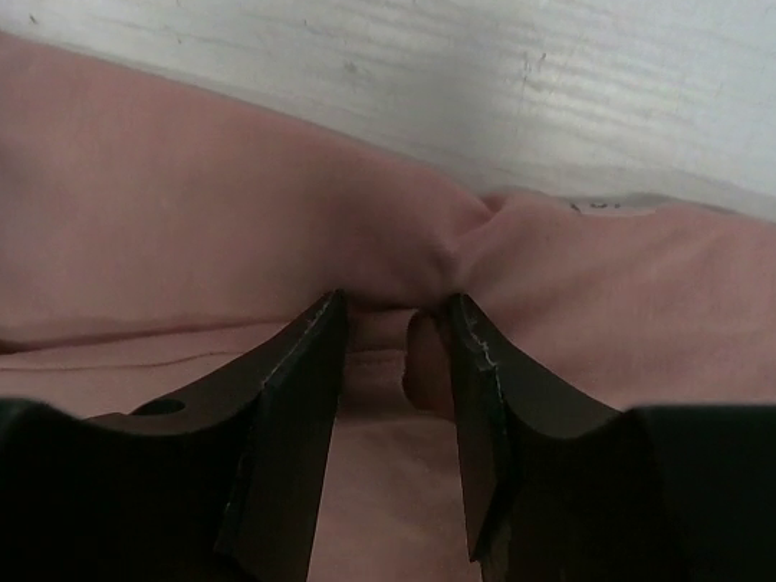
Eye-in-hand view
How far forward of the tool tip is the cloth at [153, 219], along the tool axis (centimetres)? Just the number. -> 1.7
Should the jaws be shifted right to match up with the cloth at [153, 219]? -> nope
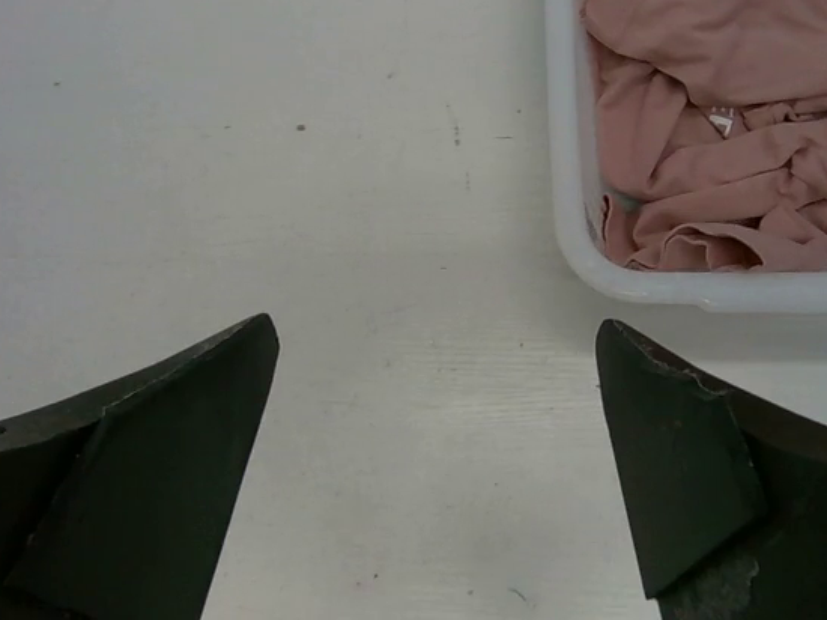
How far forward of the tool tip is the dusty rose-brown cloth t-shirt at [764, 32], along the tool axis (centimetres)? Just the number. -> 23.2
Should the jaws be shifted right to match up with the dusty rose-brown cloth t-shirt at [764, 32]? -> yep
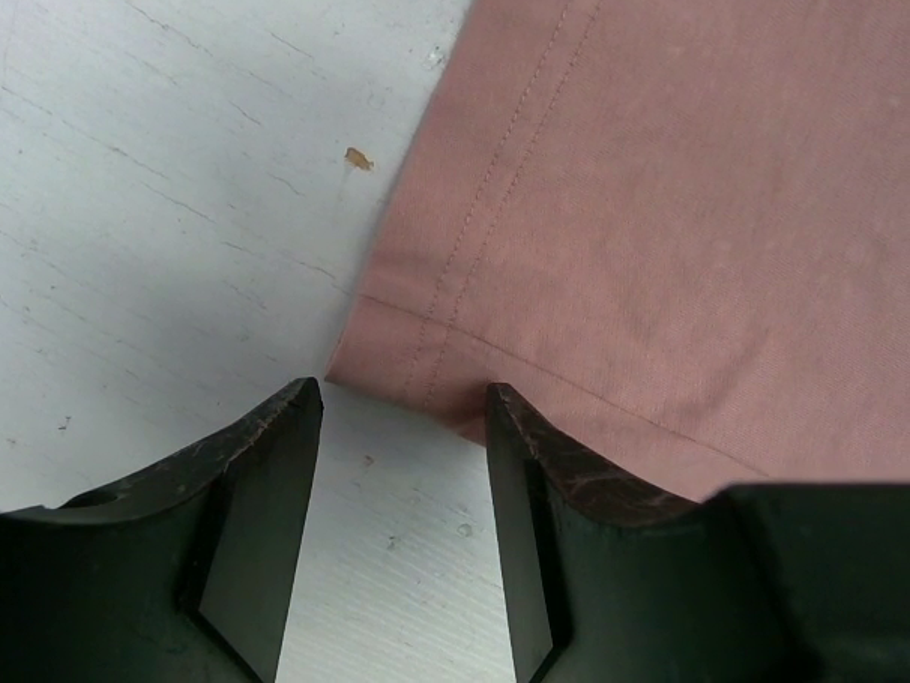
How far forward of the tool tip is the cloth at [647, 225], along the tool axis (centimetres)? Just the number. -> 2.8
Should the jaws be shifted right to match up with the cloth at [647, 225]? -> yep
